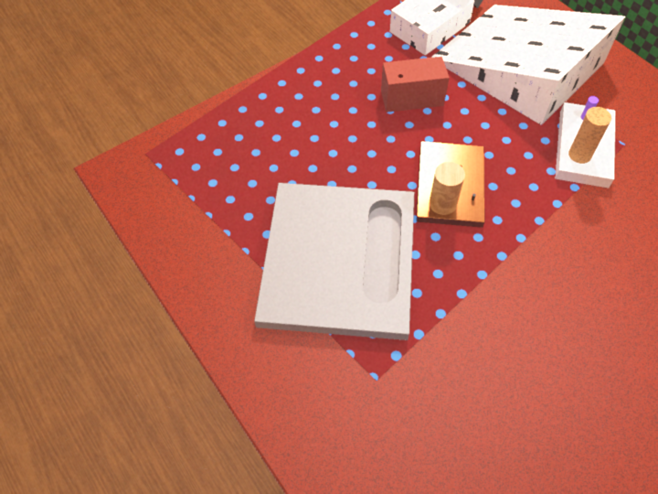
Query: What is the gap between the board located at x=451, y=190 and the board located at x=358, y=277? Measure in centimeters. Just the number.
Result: 0.5
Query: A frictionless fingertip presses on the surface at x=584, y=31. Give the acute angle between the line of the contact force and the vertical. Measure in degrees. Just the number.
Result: 23
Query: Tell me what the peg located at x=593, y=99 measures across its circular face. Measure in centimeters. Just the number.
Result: 1.2
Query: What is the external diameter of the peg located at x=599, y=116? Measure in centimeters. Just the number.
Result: 2.8
